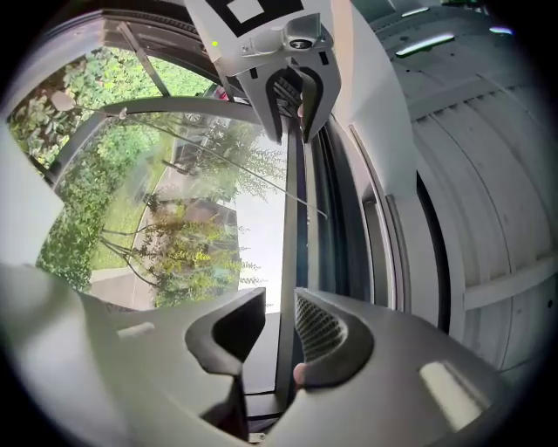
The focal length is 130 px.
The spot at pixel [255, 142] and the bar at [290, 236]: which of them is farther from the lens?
spot at pixel [255, 142]
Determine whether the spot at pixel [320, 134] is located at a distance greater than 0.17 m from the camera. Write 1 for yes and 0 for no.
1
